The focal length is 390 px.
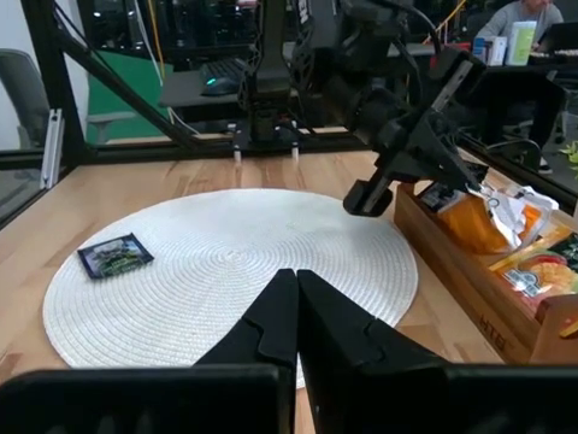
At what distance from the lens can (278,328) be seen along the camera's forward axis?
7.0 centimetres

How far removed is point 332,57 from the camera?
435 millimetres

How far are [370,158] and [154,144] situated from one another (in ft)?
1.373

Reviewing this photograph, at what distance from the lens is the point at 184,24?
9.565ft

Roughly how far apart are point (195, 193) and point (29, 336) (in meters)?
0.315

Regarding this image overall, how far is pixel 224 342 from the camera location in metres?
0.064

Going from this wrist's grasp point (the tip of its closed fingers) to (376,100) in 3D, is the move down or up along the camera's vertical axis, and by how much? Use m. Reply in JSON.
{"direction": "up", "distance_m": 0.137}

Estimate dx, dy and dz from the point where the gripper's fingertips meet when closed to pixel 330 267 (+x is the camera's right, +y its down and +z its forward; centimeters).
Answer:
(3.9, 3.2, 29.5)

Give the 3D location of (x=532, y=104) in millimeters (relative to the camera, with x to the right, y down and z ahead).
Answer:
(1617, -750, 2704)

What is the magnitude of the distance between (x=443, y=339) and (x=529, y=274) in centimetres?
8.0

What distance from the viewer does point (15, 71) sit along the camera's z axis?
5.684 ft

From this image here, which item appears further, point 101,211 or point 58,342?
point 101,211

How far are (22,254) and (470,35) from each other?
7.701 ft

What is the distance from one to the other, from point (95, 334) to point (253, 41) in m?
0.529

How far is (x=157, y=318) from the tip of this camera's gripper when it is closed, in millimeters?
264

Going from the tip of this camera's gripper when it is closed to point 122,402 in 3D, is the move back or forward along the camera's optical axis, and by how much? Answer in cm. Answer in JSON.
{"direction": "back", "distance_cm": 7.6}

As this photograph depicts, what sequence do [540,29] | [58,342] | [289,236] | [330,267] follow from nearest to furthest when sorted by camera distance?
[58,342]
[330,267]
[289,236]
[540,29]

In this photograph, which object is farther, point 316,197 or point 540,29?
point 540,29

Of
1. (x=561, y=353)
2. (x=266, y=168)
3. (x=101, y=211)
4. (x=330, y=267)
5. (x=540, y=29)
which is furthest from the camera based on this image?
(x=540, y=29)

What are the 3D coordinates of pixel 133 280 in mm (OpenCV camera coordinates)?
(-159, 64, 386)

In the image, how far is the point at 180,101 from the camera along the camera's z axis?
1152 millimetres

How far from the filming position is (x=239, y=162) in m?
0.709

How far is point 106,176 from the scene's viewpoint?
66.2 centimetres

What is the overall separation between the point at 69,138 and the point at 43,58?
13.6cm

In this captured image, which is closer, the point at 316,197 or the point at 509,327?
the point at 509,327

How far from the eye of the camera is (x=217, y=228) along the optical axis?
0.485 meters

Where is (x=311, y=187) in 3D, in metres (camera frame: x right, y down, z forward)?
(0.032, -0.044, 0.595)
